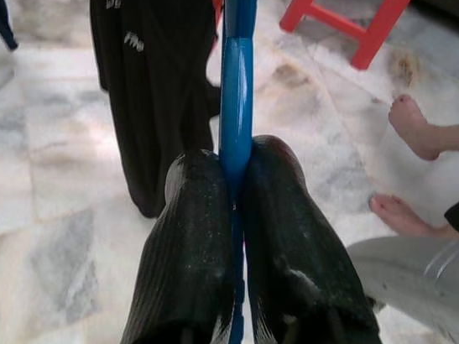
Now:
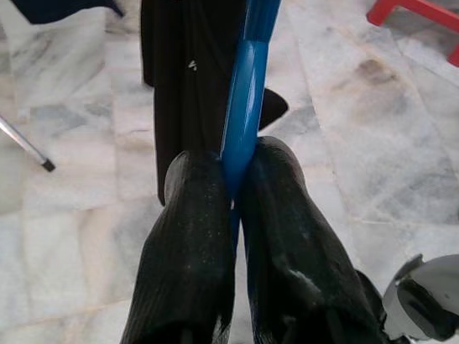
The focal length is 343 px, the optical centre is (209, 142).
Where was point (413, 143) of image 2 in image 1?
[326, 140]
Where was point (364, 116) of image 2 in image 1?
[283, 117]
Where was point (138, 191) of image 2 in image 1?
[58, 210]
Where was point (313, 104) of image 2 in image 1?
hidden
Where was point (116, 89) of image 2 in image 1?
[27, 100]
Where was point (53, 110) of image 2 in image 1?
out of view
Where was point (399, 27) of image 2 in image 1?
[308, 34]
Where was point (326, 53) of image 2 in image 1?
hidden
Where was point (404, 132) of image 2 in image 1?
[319, 131]
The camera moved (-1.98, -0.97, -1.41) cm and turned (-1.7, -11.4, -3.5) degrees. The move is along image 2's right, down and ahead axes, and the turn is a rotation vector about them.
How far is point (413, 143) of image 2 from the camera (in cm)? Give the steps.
Same point in image 1: (326, 140)
Lens distortion: small
Corrected for the turn = (326, 140) rotated by (1.7, 11.4, 3.5) degrees = (409, 139)
Parallax in x = 409 - 413 = -4 px, too small to triangulate
Depth by eye: about 99.5 cm
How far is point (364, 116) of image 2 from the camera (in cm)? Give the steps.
Same point in image 1: (283, 117)
Lens distortion: small
Corrected for the turn = (283, 117) rotated by (1.7, 11.4, 3.5) degrees = (361, 112)
Parallax in y = 112 - 116 = -4 px, too small to triangulate
Depth by eye: about 103.5 cm
